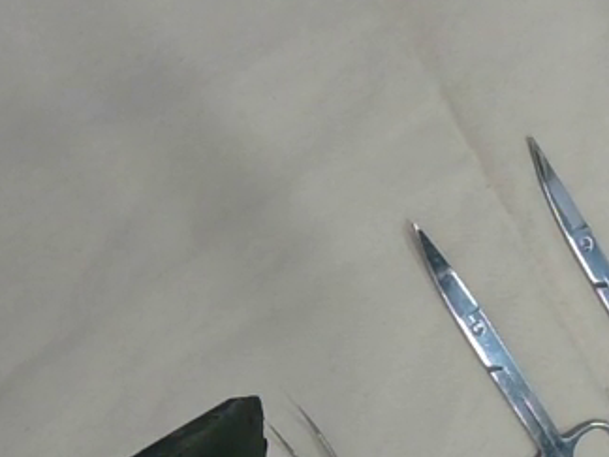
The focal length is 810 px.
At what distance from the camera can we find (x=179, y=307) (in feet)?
0.91

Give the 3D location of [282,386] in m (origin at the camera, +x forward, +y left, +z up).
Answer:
(0.285, 0.007, -0.055)

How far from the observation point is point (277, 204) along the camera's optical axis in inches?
11.11

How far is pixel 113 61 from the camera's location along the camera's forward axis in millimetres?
271

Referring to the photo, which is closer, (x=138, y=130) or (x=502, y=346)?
(x=138, y=130)

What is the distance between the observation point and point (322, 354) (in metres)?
0.29

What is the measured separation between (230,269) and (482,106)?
0.350 ft

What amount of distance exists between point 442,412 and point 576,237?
0.279 feet

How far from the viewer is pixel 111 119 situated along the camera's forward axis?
272mm

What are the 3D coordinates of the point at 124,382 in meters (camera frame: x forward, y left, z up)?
(0.276, 0.057, -0.051)

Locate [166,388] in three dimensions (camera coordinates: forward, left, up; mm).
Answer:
(278, 45, -54)

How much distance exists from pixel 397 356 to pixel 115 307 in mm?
97

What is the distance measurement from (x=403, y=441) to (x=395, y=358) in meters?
0.03

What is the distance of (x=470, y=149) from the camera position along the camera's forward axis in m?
0.29

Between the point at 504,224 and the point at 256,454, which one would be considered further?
the point at 504,224

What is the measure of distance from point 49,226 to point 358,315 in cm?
10.2

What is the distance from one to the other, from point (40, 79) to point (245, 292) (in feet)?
0.29

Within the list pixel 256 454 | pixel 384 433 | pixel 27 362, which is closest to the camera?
pixel 256 454

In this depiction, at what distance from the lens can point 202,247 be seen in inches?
10.96

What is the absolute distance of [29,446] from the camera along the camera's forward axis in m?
0.27

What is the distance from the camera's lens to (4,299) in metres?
0.27

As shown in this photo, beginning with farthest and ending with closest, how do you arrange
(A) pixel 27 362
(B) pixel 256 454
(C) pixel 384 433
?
1. (C) pixel 384 433
2. (A) pixel 27 362
3. (B) pixel 256 454
